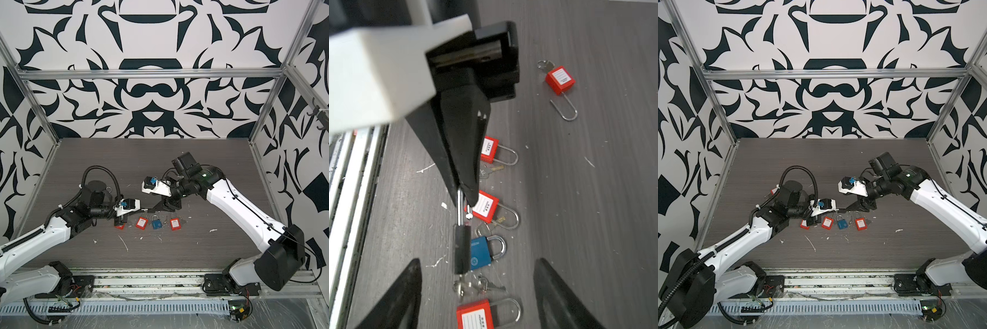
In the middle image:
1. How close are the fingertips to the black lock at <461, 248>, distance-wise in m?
My estimate: 0.04m.
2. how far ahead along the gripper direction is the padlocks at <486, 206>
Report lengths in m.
Roughly 0.18m ahead of the tips.
